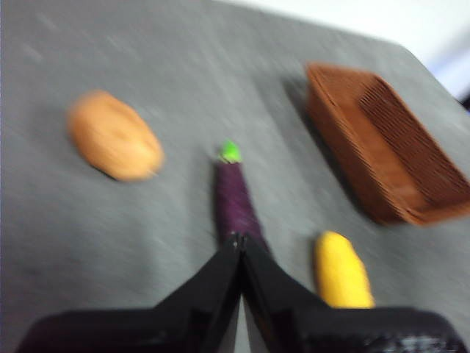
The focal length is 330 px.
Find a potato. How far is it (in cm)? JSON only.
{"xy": [108, 132], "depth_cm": 28.8}
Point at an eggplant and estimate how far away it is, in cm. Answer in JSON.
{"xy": [236, 215], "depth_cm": 31.4}
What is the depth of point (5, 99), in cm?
32.7
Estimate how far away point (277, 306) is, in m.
0.079
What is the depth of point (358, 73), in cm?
57.2
